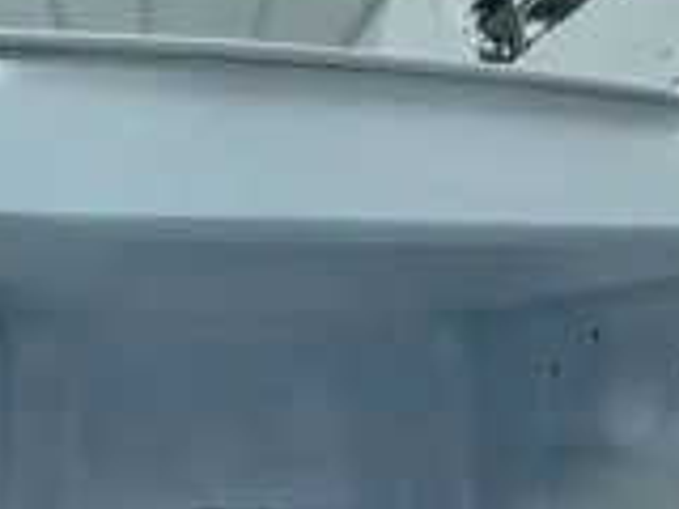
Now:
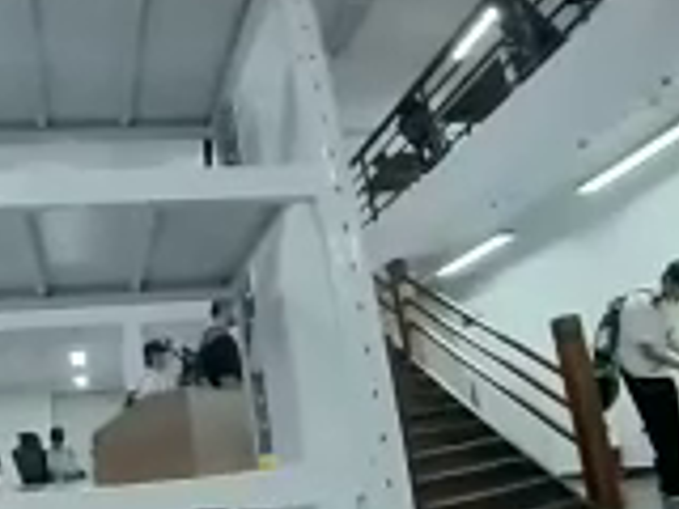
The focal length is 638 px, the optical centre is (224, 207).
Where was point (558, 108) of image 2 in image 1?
[644, 12]
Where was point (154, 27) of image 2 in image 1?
out of view
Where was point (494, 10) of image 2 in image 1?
out of view
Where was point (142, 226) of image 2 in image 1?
out of view
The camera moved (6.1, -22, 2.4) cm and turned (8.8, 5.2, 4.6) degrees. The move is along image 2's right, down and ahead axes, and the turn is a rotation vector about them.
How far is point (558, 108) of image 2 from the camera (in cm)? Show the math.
Same point in image 1: (644, 12)
Lens distortion: too large to triangulate
Depth by eye: about 387.6 cm
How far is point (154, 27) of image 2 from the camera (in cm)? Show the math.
Same point in image 1: out of view, so can't triangulate
Depth by eye: about 121.2 cm
